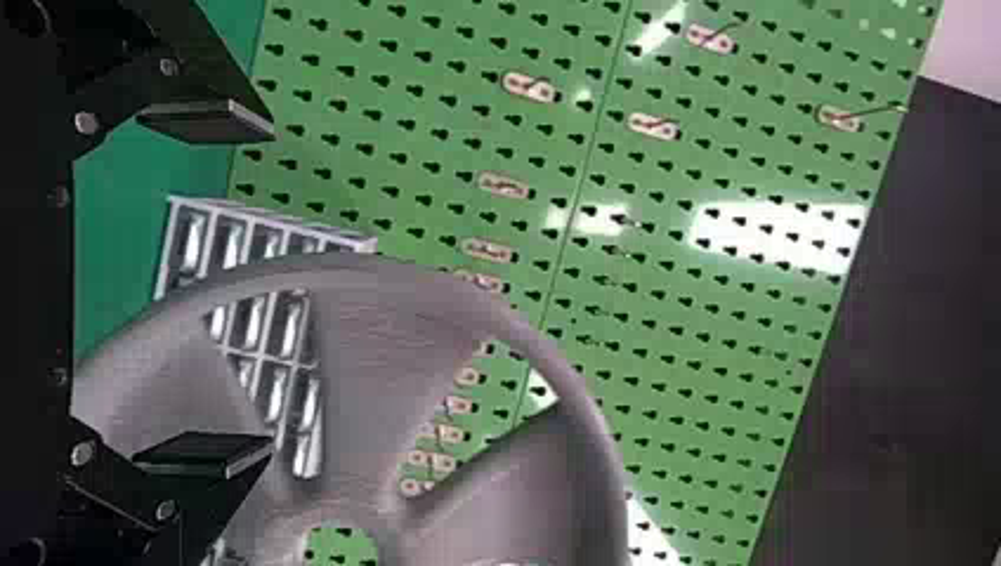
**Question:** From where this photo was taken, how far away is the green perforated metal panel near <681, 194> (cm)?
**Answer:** Close to 80.1 cm.

